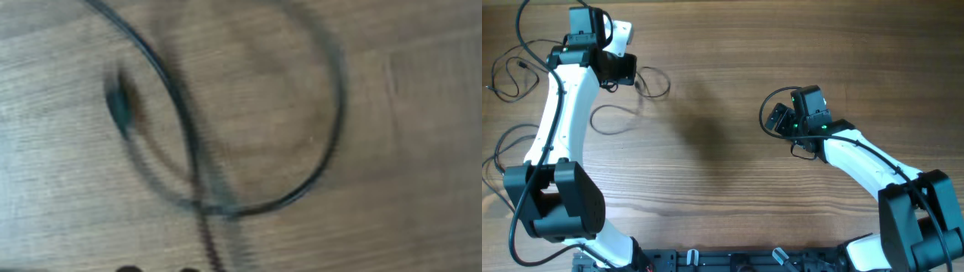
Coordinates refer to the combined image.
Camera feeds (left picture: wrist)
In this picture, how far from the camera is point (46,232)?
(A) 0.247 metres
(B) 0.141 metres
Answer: (A)
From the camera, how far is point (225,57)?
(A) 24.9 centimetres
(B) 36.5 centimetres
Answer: (A)
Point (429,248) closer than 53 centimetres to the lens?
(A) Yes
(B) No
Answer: (A)
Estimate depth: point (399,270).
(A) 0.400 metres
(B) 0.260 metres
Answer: (B)
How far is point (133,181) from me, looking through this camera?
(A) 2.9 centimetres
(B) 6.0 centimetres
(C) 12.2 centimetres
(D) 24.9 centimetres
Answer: (D)
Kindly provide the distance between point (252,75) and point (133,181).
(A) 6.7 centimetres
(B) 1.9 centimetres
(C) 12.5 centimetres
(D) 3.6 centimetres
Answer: (A)
